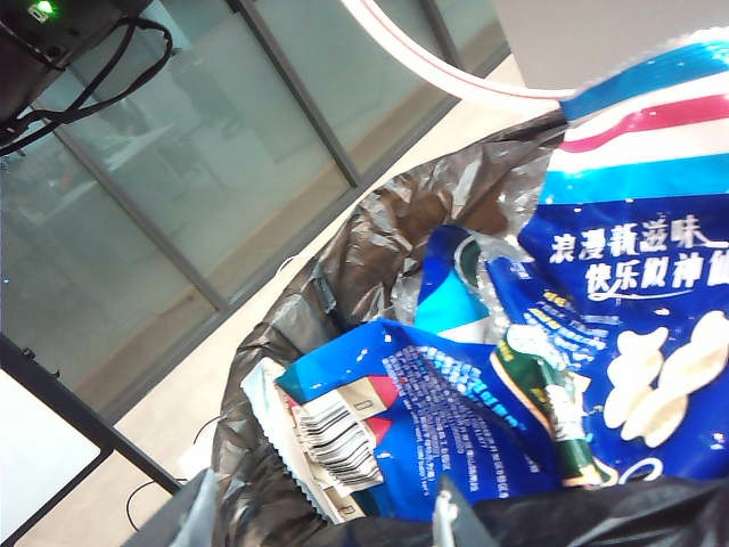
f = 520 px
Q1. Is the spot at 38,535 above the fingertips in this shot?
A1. no

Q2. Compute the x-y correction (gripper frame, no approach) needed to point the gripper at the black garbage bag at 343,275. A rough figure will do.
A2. 9 mm left, 61 mm down

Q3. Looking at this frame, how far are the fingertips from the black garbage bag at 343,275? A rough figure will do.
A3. 178 mm

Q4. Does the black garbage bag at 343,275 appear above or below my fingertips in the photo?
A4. above

